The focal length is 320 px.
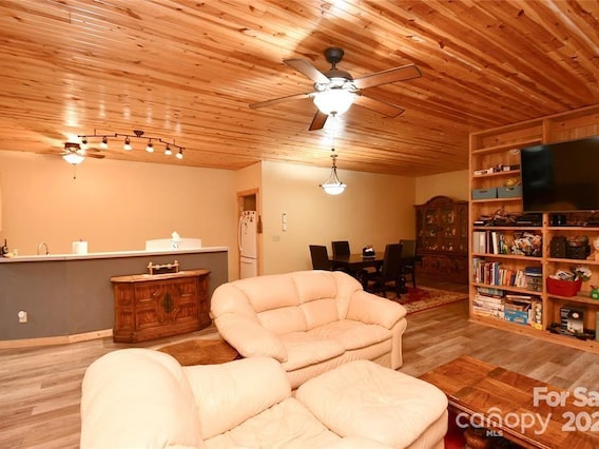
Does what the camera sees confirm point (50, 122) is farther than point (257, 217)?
No

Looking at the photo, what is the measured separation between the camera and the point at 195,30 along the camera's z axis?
206cm

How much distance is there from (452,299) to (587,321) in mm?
2005

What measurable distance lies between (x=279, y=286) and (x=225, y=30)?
2138mm

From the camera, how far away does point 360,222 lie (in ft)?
24.4

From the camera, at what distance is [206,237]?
678cm

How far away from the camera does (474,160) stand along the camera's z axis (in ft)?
15.0

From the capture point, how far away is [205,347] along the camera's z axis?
95.9 inches

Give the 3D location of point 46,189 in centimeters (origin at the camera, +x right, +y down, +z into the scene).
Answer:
(-424, -60, 543)

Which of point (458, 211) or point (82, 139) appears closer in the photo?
point (82, 139)

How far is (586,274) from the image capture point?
145 inches

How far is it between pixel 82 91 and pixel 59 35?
94 centimetres

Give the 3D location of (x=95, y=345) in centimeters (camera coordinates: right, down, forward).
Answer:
(-247, 146, 389)

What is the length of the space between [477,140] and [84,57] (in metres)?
4.71

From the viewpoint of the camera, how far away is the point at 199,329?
171 inches

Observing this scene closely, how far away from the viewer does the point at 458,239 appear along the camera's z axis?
7.16m

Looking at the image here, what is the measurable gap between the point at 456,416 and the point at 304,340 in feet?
3.95

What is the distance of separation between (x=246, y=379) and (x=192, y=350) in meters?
0.84

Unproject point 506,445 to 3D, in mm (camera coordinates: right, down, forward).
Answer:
(1314, 1399, 1994)

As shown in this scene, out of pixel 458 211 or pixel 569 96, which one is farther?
pixel 458 211

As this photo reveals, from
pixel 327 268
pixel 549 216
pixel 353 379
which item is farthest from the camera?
pixel 327 268

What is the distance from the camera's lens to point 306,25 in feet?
6.55

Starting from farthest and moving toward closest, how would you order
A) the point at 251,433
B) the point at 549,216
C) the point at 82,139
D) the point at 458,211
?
the point at 458,211 → the point at 82,139 → the point at 549,216 → the point at 251,433
